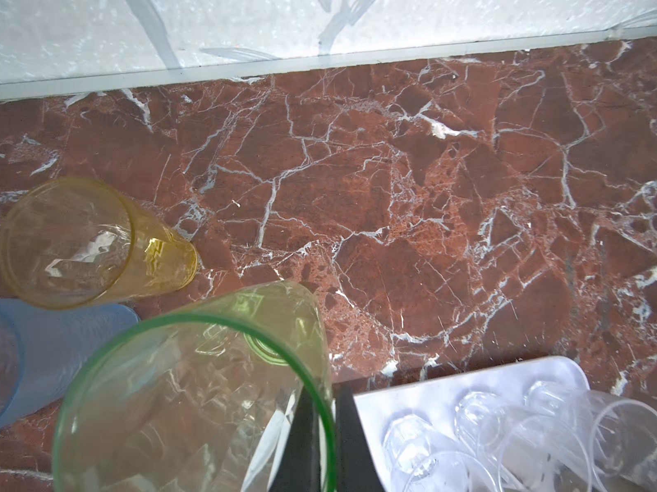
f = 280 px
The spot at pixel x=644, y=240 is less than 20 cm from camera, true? No
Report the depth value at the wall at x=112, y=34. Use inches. 12.8 in
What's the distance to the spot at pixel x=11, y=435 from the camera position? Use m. 0.289 m
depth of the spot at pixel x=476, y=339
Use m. 0.331 m
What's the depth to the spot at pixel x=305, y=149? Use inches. 13.9 in
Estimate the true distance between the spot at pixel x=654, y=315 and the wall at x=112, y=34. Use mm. 746 mm
